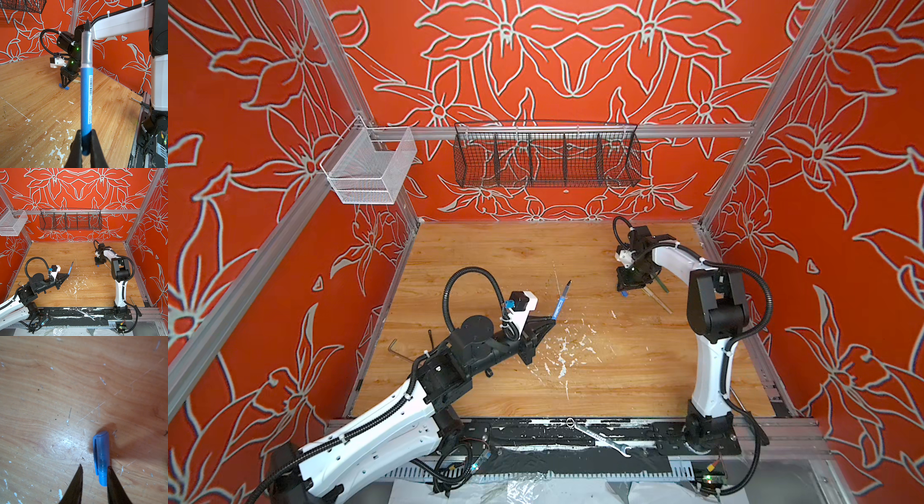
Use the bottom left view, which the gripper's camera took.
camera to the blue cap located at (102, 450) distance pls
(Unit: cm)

Its depth is about 9.2 centimetres.

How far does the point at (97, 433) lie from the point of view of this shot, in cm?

Somewhere near 10.1 centimetres.

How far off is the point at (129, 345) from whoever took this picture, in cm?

It's 7.0 centimetres away.

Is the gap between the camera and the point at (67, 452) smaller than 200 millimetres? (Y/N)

Y.

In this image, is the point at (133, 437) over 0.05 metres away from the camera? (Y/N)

Y.

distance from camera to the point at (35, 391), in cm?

Roughly 10.9 centimetres.

